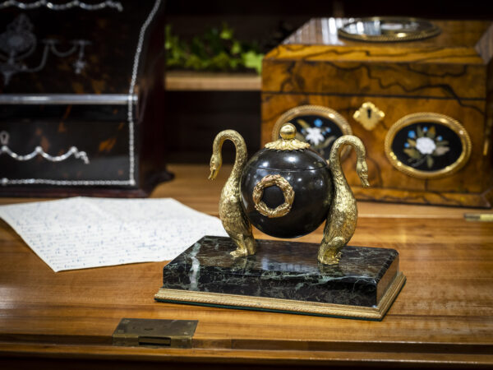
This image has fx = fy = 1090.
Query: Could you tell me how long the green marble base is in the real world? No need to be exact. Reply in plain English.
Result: My estimate is 19 centimetres.
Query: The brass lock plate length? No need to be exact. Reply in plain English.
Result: Somewhere around 6 centimetres.
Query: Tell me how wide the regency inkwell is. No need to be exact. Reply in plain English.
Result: The regency inkwell: about 19 centimetres.
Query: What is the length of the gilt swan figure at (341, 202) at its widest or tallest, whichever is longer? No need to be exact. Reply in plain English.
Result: About 10 centimetres, I think.
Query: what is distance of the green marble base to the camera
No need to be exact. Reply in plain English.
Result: Maybe 86 centimetres.
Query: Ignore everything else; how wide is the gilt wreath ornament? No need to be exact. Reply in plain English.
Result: About 3 centimetres, judging by the image.
